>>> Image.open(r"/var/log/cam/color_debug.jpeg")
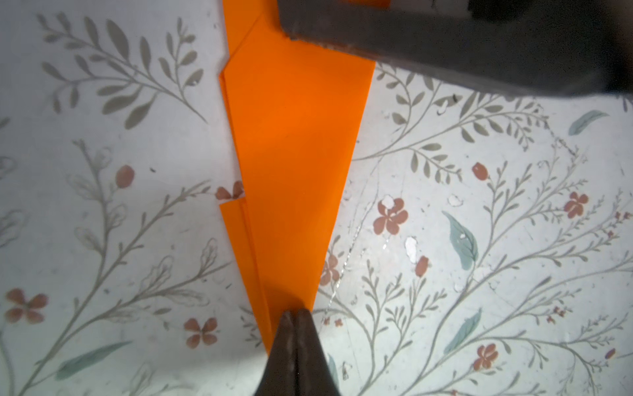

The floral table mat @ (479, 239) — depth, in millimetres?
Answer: Close to 109 millimetres.
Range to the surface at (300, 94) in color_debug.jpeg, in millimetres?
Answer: Looks like 85 millimetres.
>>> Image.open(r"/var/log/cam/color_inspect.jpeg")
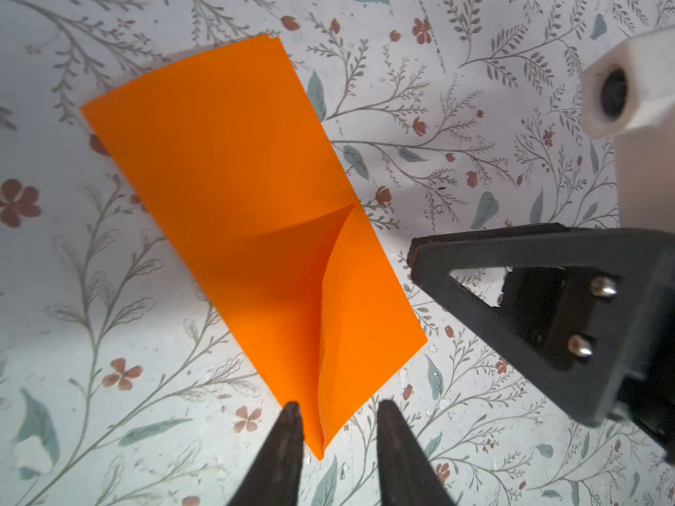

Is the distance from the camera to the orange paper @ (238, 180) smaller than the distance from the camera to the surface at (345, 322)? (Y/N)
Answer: Y
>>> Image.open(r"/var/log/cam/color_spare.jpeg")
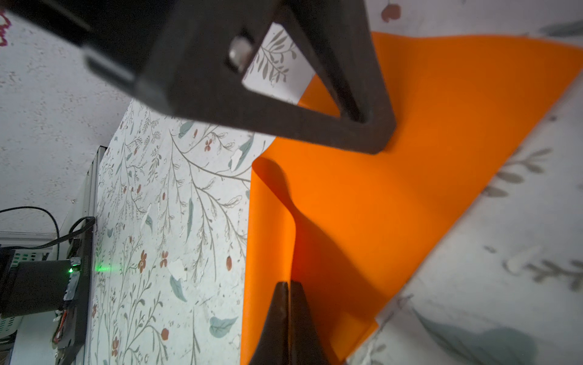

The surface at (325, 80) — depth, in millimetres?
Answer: 83 millimetres, roughly.
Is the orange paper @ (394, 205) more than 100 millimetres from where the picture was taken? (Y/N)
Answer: N
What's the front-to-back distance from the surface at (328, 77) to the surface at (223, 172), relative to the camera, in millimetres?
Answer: The surface at (223, 172) is 79 millimetres farther back.
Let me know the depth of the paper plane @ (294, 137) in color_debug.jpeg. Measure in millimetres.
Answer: The paper plane @ (294, 137) in color_debug.jpeg sits about 87 millimetres away.
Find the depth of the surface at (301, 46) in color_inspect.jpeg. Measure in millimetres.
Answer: Depth: 165 millimetres.
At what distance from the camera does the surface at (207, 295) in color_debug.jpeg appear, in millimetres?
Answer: 91 millimetres or so.
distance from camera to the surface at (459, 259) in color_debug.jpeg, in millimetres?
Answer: Estimated at 108 millimetres.
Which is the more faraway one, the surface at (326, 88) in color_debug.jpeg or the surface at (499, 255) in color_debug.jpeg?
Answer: Farther: the surface at (499, 255) in color_debug.jpeg
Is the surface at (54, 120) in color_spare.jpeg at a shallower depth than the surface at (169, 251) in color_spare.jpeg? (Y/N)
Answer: N
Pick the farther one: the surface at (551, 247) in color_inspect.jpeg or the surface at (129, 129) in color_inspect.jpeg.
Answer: The surface at (129, 129) in color_inspect.jpeg is the farther one.
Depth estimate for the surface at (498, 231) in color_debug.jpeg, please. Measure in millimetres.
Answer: 110 millimetres, roughly.
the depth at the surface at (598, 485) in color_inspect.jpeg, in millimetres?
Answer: Maybe 287 millimetres.
